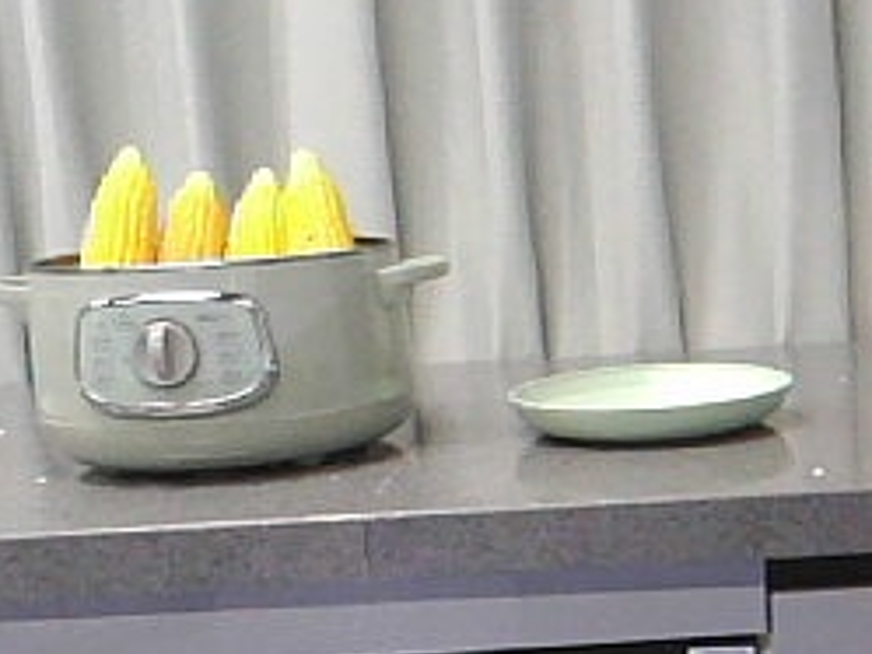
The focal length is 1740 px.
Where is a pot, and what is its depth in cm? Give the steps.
Pixel: (204, 361)
Edge pixels: (30, 369), (404, 347)
Apparent size = √((404 - 30)² + (369 - 347)²) = 375 px
Physical size ≈ 23.1 cm
Distance = focal length × physical size / apparent size = 1740 × 23.1 / 375 = 107.2 cm
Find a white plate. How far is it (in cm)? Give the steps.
Pixel: (586, 414)
Edge pixels: (516, 408), (782, 397)
Apparent size = √((782 - 516)² + (408 - 397)²) = 266 px
Physical size ≈ 17.4 cm
Distance = focal length × physical size / apparent size = 1740 × 17.4 / 266 = 113.8 cm
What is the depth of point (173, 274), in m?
1.041
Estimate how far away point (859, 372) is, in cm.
139.2
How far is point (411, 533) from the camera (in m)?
0.976
